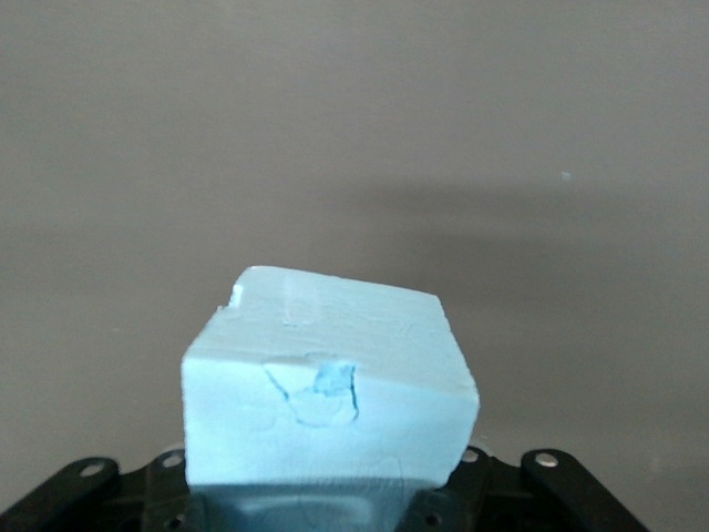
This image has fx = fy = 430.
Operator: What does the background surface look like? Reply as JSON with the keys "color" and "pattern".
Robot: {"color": "grey", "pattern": "plain"}
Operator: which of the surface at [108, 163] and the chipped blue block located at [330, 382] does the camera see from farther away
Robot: surface at [108, 163]
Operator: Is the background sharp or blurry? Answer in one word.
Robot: Blurry
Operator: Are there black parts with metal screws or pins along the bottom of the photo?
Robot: Yes, there are black parts with metal screws or pins at the bottom left and right.
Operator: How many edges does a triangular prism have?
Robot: Nine edges
